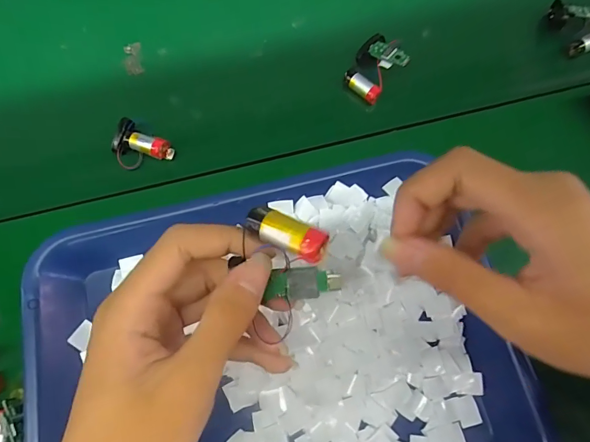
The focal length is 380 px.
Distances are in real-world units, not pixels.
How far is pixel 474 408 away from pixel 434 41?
0.333 meters

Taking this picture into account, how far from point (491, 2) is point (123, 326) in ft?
1.474

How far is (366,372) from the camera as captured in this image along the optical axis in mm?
279

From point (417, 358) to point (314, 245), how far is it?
0.172m

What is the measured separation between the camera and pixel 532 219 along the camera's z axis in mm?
135

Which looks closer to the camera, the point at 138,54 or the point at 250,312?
the point at 250,312

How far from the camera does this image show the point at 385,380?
278mm

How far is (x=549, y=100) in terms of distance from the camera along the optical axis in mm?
418

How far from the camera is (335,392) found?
0.276 metres

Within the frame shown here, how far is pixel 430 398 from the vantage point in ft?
0.906

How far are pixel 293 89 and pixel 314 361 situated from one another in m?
0.256

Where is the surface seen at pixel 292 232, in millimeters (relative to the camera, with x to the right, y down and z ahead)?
(-1, 5, 166)

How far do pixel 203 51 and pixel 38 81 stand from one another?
433mm

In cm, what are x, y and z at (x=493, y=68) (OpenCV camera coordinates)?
(19.8, -15.2, 37.5)

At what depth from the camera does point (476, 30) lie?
38.1 centimetres

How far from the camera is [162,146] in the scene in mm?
340

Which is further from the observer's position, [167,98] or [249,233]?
[167,98]

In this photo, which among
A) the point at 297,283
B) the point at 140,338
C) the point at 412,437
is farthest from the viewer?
the point at 412,437

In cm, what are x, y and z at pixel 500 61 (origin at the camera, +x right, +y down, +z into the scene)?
(20.7, -16.0, 37.7)

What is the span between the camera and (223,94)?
14.57 inches

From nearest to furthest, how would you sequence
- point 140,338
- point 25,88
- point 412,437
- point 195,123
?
point 140,338 < point 412,437 < point 195,123 < point 25,88

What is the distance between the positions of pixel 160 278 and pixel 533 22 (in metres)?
0.442

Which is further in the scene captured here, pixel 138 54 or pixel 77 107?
pixel 77 107
